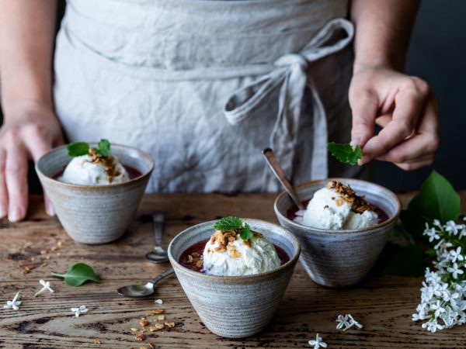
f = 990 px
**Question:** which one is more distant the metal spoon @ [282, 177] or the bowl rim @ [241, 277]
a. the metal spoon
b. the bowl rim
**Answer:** a

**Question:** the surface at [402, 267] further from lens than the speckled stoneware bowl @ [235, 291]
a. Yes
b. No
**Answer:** a

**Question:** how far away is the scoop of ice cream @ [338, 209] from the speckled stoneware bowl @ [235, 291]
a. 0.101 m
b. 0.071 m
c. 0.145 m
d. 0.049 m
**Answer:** c

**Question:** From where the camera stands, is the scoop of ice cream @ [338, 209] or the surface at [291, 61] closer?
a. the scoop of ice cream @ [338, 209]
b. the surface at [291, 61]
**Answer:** a

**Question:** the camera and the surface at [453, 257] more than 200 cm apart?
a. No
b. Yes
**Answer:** a

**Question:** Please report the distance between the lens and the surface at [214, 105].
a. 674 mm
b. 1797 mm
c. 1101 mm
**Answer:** c

